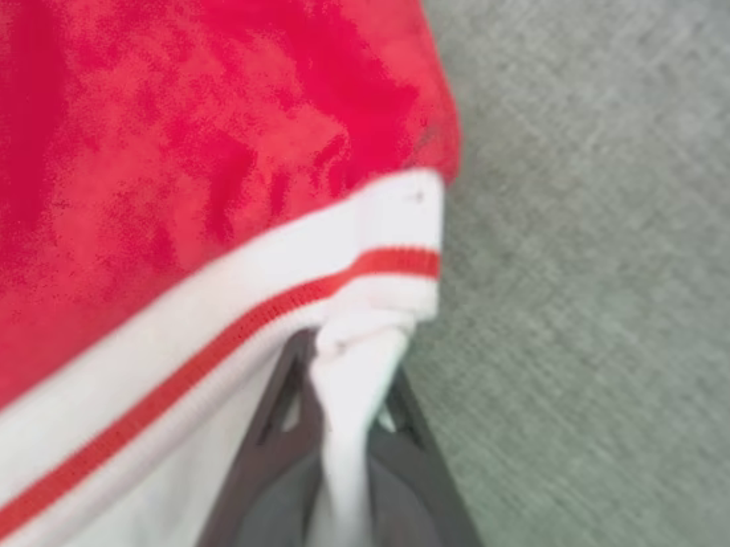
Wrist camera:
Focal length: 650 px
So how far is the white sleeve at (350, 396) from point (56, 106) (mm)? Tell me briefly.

Around 63 millimetres.

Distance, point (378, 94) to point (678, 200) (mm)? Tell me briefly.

They're about 51 millimetres apart.

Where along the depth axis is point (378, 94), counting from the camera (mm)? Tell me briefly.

The depth is 97 millimetres.

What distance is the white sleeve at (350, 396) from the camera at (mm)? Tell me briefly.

83 millimetres from the camera.

